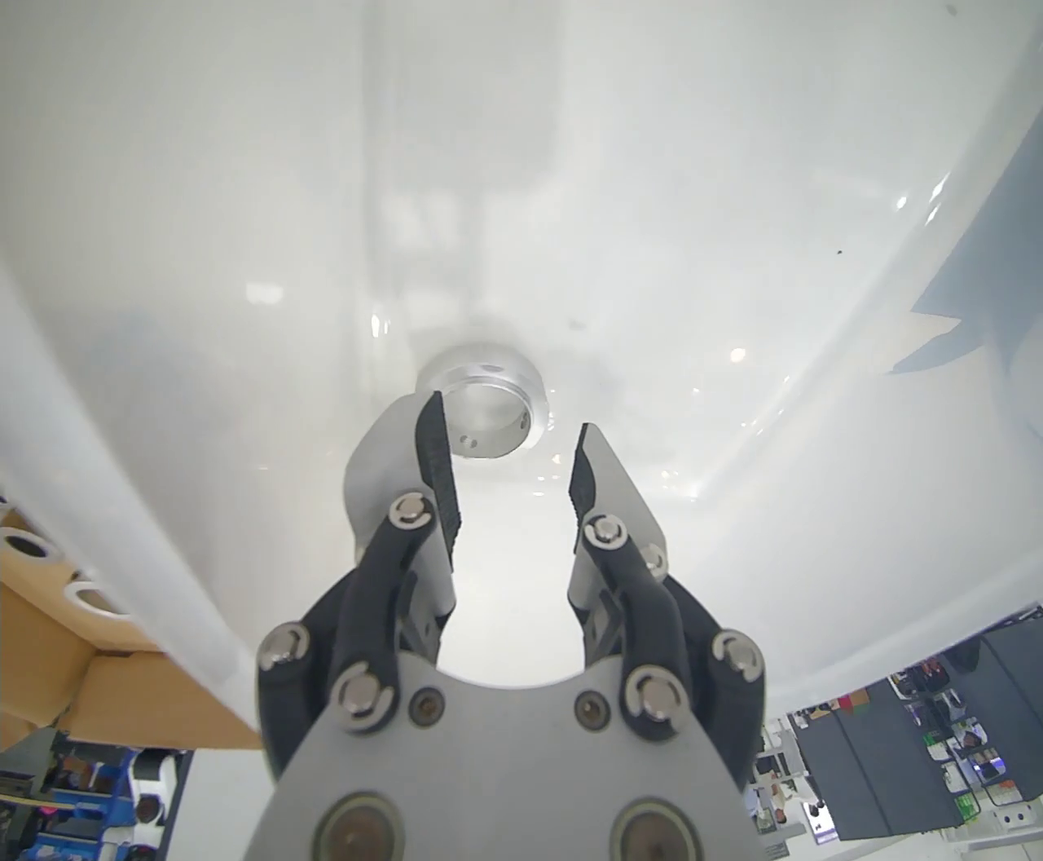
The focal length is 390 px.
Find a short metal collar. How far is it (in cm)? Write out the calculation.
Location: (481, 408)
Edge pixels: (455, 345), (517, 448)
Apparent size = √((517 - 455)² + (448 - 345)²) = 120 px
Physical size ≈ 4.6 cm
Distance = focal length × physical size / apparent size = 390 × 4.6 / 120 = 14.9 cm
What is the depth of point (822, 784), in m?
2.867
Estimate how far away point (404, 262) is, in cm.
11.4
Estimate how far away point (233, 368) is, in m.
0.132
